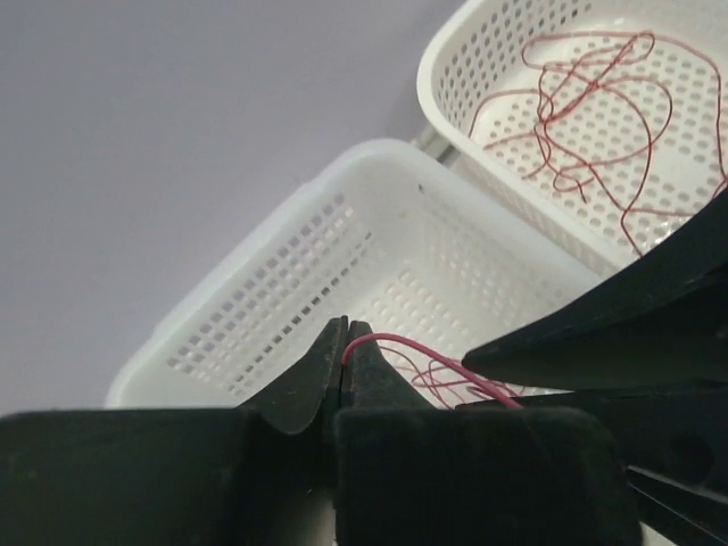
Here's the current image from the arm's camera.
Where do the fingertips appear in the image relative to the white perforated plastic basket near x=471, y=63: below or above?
below
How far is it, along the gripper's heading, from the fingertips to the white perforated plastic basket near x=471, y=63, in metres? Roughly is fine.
0.27 metres
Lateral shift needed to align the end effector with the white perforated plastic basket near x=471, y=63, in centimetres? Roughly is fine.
right: 9 centimetres
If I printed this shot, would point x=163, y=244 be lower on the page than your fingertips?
no
